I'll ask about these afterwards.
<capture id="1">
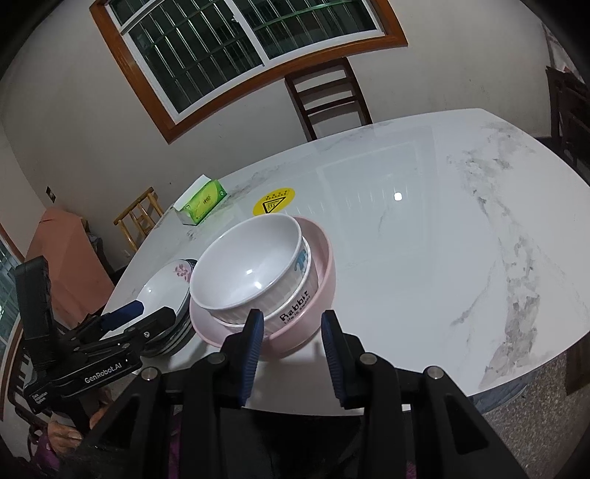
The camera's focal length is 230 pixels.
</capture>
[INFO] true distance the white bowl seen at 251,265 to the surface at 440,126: 58.6 centimeters
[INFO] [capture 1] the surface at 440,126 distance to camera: 42.5 centimeters
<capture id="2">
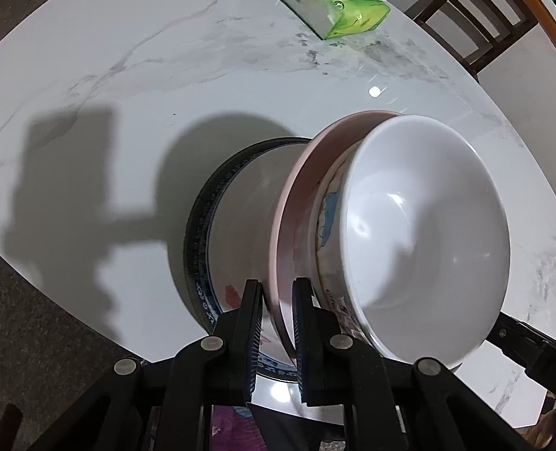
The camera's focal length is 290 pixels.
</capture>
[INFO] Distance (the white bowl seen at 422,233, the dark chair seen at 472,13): 117.0 centimeters
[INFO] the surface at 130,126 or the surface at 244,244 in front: the surface at 244,244
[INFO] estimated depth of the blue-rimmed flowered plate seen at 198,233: 19.3 centimeters
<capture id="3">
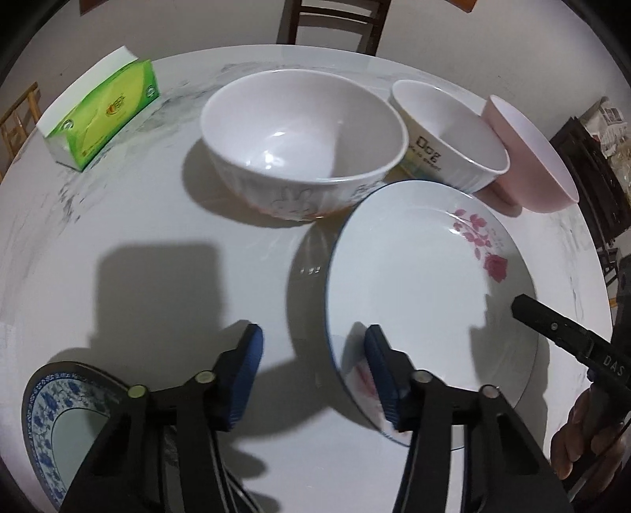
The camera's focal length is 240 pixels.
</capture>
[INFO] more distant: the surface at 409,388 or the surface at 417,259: the surface at 417,259
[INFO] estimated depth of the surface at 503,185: 18.7 centimeters
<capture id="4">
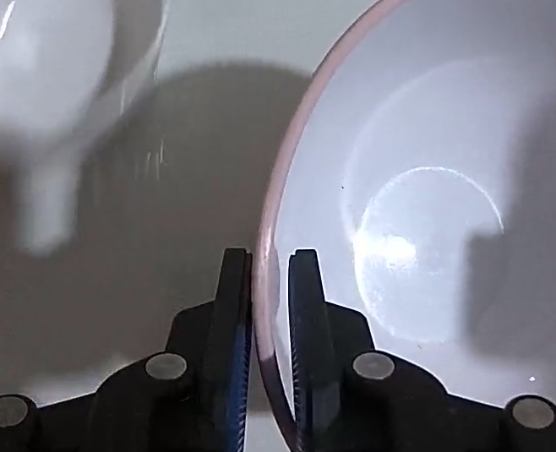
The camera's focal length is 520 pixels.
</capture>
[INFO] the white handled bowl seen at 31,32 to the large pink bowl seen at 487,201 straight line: 21.8 centimeters
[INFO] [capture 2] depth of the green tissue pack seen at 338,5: 28.6 centimeters
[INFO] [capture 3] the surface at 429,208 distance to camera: 16.3 centimeters
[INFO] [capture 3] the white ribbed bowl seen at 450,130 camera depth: 19.3 centimeters
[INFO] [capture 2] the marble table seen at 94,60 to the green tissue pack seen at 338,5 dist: 30.1 centimeters
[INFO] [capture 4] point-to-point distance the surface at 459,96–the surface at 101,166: 15.1 centimeters
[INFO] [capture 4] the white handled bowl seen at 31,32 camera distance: 22.2 centimeters
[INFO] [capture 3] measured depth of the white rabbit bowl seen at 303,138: 16.8 centimeters
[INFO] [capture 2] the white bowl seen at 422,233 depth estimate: 16.2 centimeters
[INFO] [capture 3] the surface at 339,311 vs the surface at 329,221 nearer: the surface at 339,311
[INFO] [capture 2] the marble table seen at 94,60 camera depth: 21.9 centimeters
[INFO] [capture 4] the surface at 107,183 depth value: 22.0 centimeters
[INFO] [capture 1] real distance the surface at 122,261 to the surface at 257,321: 280.4 centimeters
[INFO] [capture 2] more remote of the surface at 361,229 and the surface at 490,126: the surface at 490,126
